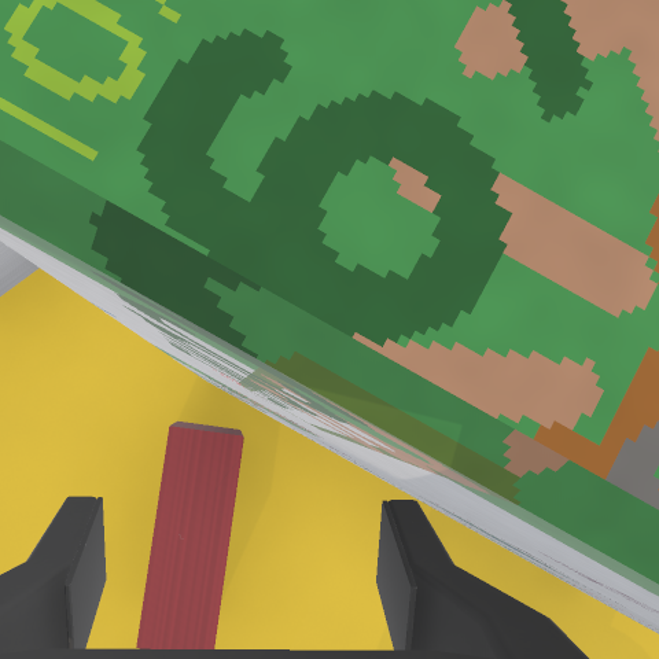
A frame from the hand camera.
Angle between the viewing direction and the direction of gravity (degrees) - 9 degrees
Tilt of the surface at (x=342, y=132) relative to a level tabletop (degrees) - 0 degrees
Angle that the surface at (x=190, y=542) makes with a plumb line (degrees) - 90 degrees
